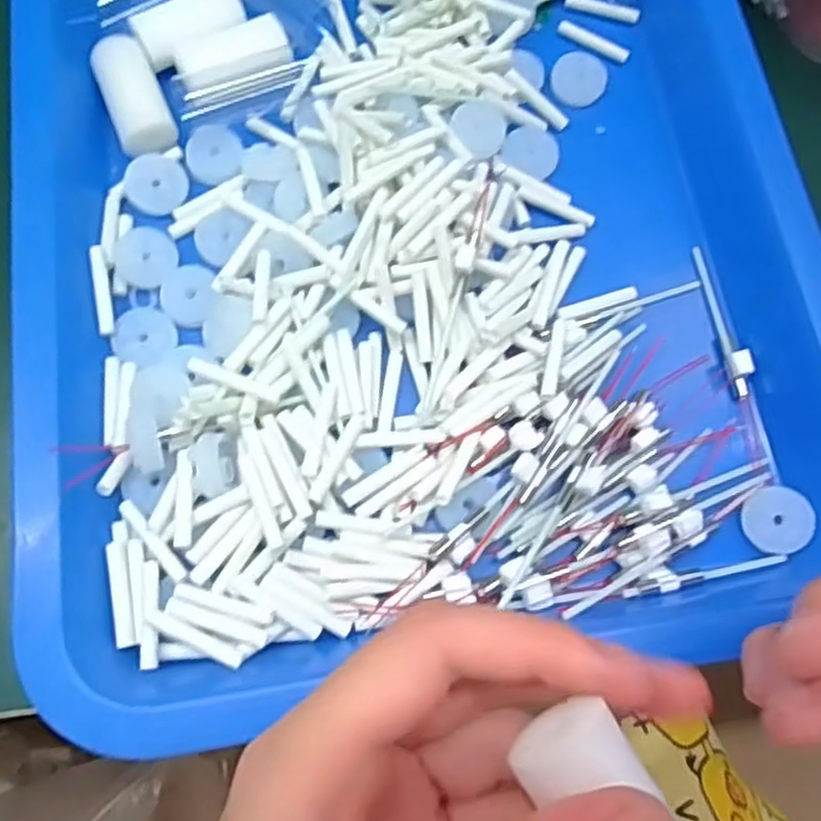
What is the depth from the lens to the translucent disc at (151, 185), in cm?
27.0
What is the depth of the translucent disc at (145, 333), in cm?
25.5
